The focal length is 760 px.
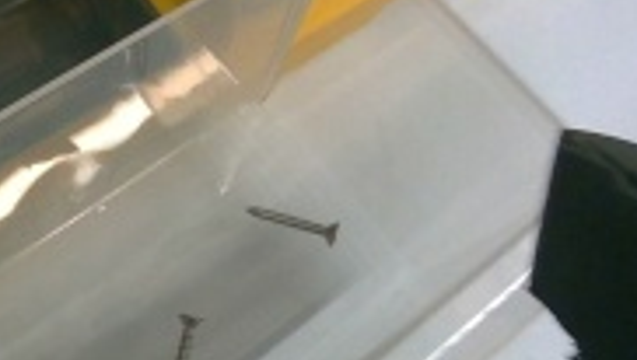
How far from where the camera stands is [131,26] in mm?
230

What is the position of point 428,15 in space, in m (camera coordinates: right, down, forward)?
(0.020, -0.031, 0.148)

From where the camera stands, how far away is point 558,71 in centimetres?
28.2

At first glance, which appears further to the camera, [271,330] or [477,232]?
[477,232]

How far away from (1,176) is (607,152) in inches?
4.11

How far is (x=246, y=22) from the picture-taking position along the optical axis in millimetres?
167

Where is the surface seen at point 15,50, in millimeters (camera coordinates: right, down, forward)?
(-92, -40, 220)

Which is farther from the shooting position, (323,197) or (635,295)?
(323,197)

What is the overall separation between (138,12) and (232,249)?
0.08m

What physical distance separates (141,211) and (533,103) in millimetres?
123

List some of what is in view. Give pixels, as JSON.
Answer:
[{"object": "clear drawer", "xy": [253, 302]}]

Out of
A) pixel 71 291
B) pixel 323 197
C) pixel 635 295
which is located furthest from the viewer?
pixel 323 197

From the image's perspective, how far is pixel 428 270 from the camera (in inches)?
9.46

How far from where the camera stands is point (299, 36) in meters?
0.18

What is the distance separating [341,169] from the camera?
0.807ft

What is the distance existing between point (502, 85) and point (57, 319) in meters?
0.13

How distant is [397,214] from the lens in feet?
0.80

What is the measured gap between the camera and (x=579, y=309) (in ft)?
0.32
